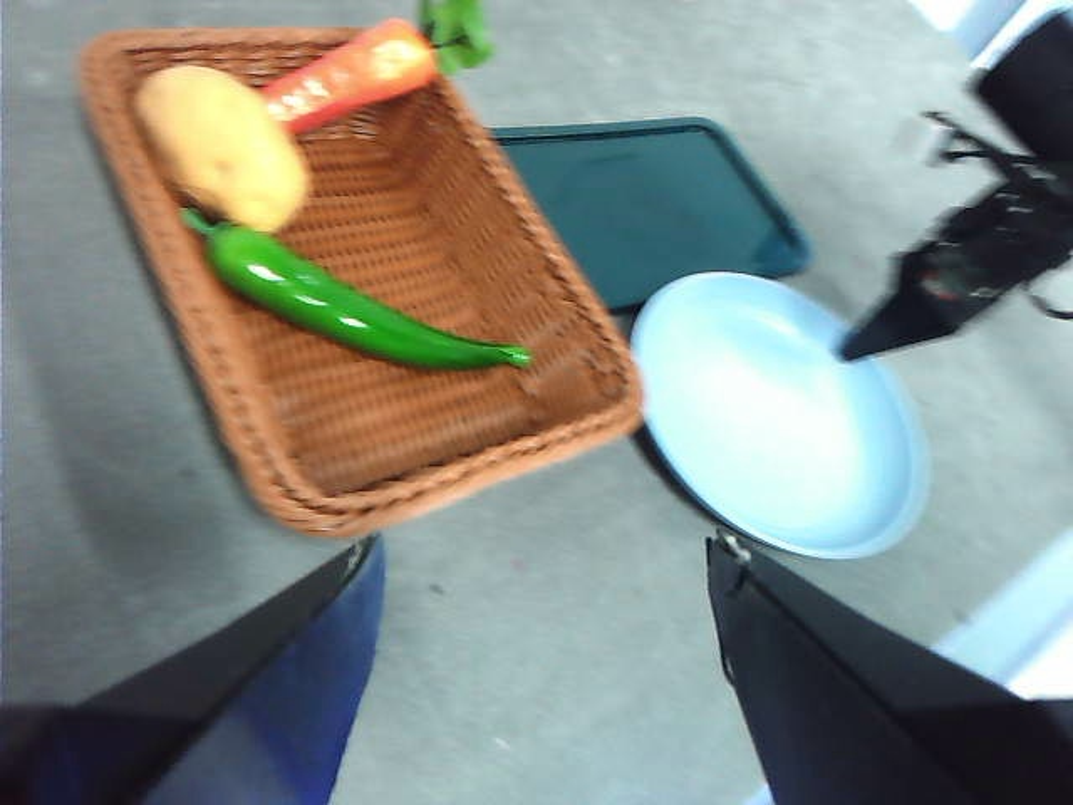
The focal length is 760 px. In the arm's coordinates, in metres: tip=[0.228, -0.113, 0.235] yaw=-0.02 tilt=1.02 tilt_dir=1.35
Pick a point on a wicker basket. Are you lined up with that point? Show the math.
Wicker basket: pixel (347, 443)
Where the gripper would land if lowered straight down: (377, 785)
Offset right in the image ~ -0.035 m
Offset up in the image ~ 0.143 m
Image right, in the arm's axes = (cos(yaw), sin(yaw)) = (cos(-0.02), sin(-0.02)) = (1.000, -0.020)
Image up, in the arm's axes = (-sin(yaw), cos(yaw)) = (0.020, 1.000)
Move = offset right * image right + offset up * image up = -0.035 * (1.000, -0.020) + 0.143 * (0.020, 1.000) = (-0.032, 0.144) m
Goal = tip + move = (0.228, -0.113) + (-0.032, 0.144) = (0.196, 0.031) m
Length of the move = sqrt((-0.032)**2 + 0.144**2) = 0.148 m
Lined up (within 0.02 m)? 0.148 >= 0.02, so no
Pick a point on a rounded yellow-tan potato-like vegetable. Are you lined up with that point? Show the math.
Rounded yellow-tan potato-like vegetable: pixel (228, 155)
Where the gripper would land if lowered straight down: (377, 785)
Offset right in the image ~ -0.111 m
Offset up in the image ~ 0.249 m
Image right, in the arm's axes = (cos(yaw), sin(yaw)) = (cos(-0.02), sin(-0.02)) = (1.000, -0.020)
Image up, in the arm's axes = (-sin(yaw), cos(yaw)) = (0.020, 1.000)
Move = offset right * image right + offset up * image up = -0.111 * (1.000, -0.020) + 0.249 * (0.020, 1.000) = (-0.106, 0.251) m
Goal = tip + move = (0.228, -0.113) + (-0.106, 0.251) = (0.122, 0.138) m
Length of the move = sqrt((-0.106)**2 + 0.251**2) = 0.272 m
Lined up (within 0.02 m)? 0.272 >= 0.02, so no
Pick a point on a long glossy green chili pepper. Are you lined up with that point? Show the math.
Long glossy green chili pepper: pixel (252, 260)
Where the gripper would land if lowered straight down: (377, 785)
Offset right in the image ~ -0.092 m
Offset up in the image ~ 0.209 m
Image right, in the arm's axes = (cos(yaw), sin(yaw)) = (cos(-0.02), sin(-0.02)) = (1.000, -0.020)
Image up, in the arm's axes = (-sin(yaw), cos(yaw)) = (0.020, 1.000)
Move = offset right * image right + offset up * image up = -0.092 * (1.000, -0.020) + 0.209 * (0.020, 1.000) = (-0.088, 0.211) m
Goal = tip + move = (0.228, -0.113) + (-0.088, 0.211) = (0.140, 0.098) m
Length of the move = sqrt((-0.088)**2 + 0.211**2) = 0.229 m
Lined up (within 0.02 m)? 0.229 >= 0.02, so no
